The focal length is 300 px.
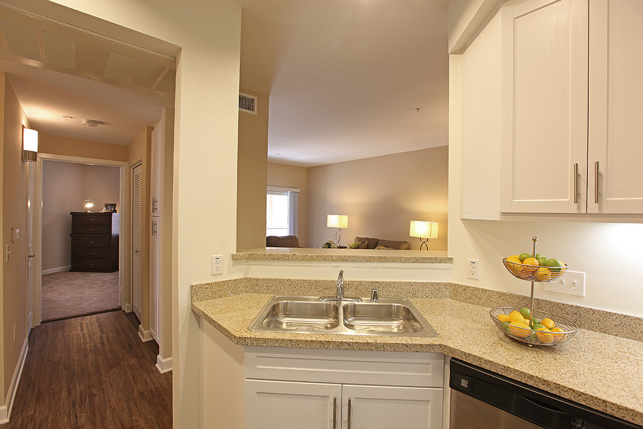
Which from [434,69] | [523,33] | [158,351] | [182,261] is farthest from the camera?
[158,351]

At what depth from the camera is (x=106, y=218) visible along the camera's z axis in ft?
22.1

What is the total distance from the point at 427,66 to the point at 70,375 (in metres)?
3.93

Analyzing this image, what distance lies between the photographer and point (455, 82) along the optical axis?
168 cm

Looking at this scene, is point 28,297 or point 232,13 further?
point 28,297

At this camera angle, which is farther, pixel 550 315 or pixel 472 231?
pixel 472 231

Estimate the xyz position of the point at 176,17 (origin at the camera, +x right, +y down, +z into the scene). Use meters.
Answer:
(-0.73, -0.99, 1.53)

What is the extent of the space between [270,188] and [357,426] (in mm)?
6159

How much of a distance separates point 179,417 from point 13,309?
195 centimetres

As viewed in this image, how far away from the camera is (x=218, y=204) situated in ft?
5.48

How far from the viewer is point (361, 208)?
653cm

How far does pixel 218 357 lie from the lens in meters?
1.45

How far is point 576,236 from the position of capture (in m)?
1.34

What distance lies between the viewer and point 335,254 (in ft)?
6.07

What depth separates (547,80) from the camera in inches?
44.7

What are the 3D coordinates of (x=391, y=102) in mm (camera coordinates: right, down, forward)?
(717, -1150, 3117)

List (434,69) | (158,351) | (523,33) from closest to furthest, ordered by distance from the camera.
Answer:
(523,33) → (434,69) → (158,351)

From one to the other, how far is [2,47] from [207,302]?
159cm

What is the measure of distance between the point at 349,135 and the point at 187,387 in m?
3.77

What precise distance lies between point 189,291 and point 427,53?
2.17 m

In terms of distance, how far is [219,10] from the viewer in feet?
5.46

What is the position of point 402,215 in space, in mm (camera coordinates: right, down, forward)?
(1540, 15, 5770)

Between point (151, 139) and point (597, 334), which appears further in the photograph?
point (151, 139)
